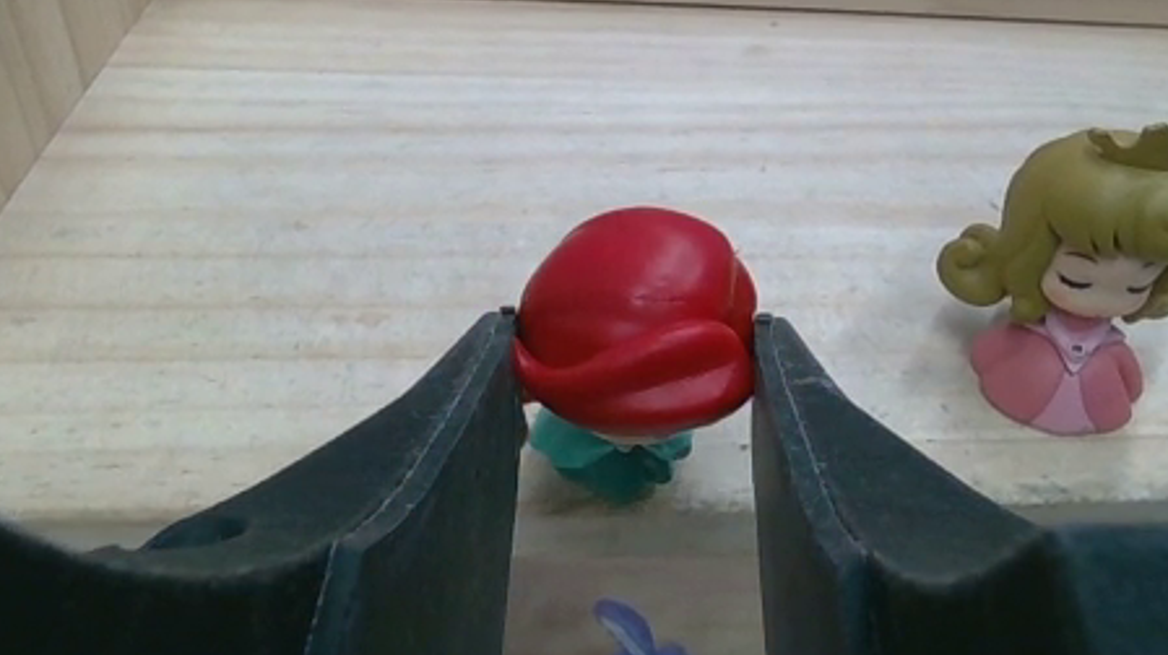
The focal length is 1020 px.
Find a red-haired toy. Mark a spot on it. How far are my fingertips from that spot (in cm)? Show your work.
Where the fingertips would meet: pixel (639, 341), depth: about 14.9 cm
Red-haired toy: pixel (633, 331), depth: about 13.1 cm
Ahead = object depth - fingertip depth = 13.1 - 14.9 = -1.8 cm
Right of the fingertips: about 0.0 cm
Down from the fingertips: about -0.4 cm
Total distance = sqrt(ahead^2 + right^2 + down^2) = sqrt((-1.8)^2 + 0.0^2 + (-0.4)^2) = 1.8 cm
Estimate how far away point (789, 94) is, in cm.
28.0
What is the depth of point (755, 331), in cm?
13.6
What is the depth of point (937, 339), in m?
0.209
